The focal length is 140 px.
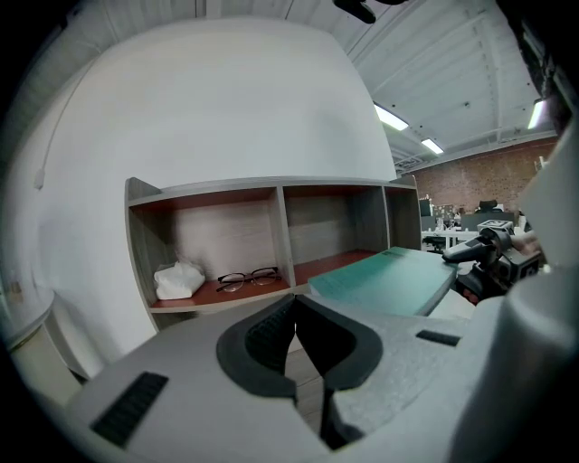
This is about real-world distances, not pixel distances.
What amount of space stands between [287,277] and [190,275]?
221 mm

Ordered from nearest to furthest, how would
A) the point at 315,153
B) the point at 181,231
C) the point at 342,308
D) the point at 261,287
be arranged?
the point at 342,308, the point at 261,287, the point at 181,231, the point at 315,153

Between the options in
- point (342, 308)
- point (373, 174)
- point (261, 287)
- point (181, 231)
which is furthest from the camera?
point (373, 174)

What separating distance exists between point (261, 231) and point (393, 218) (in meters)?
0.577

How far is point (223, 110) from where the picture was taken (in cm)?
31.3

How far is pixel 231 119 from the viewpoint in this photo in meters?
0.324

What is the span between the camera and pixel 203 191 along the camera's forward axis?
0.212 m

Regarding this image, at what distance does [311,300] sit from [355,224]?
1.435 ft

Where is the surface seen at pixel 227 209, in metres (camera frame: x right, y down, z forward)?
(-0.169, -0.054, 0.337)

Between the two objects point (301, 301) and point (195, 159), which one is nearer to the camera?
point (301, 301)

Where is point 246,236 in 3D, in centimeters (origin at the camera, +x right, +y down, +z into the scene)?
(-12.1, 1.8, 35.4)

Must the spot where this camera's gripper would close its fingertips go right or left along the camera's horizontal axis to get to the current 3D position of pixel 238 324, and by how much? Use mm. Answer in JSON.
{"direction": "left", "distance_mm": 38}

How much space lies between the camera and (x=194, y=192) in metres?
0.206

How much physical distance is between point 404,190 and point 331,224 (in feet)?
1.104

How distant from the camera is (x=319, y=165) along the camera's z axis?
417mm

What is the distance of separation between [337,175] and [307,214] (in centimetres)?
18.4

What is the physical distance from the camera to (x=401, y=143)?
2.521 metres

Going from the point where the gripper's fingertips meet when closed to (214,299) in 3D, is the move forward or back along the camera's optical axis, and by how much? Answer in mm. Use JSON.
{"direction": "forward", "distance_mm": 118}

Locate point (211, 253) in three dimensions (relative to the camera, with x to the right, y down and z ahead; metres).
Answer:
(-0.212, 0.063, 0.325)

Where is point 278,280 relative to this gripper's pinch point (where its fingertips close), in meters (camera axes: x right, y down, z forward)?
(-0.039, 0.062, 0.186)

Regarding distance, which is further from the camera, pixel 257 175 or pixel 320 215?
pixel 320 215

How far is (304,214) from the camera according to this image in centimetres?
40.8

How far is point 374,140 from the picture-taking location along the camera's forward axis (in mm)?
511

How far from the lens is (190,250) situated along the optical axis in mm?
308

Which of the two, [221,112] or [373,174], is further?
[373,174]

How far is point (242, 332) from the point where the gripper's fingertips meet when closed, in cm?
6.2

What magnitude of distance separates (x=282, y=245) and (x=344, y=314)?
0.206 metres
